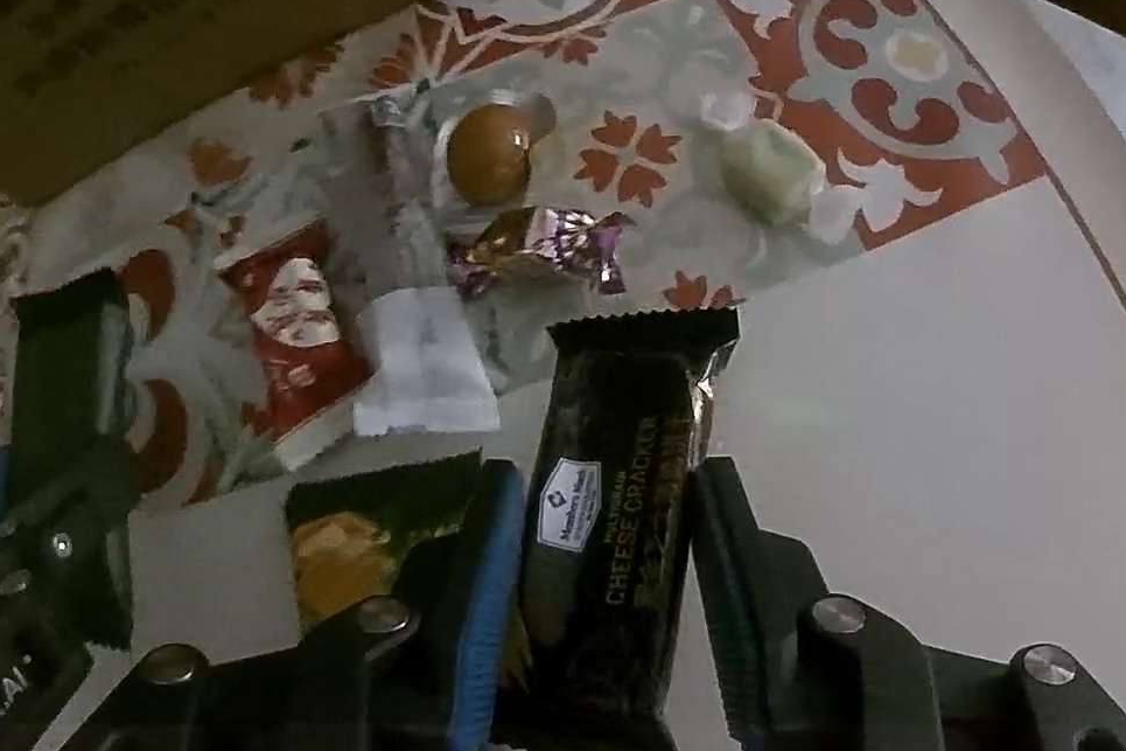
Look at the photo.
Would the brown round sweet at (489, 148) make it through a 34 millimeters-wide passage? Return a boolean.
True
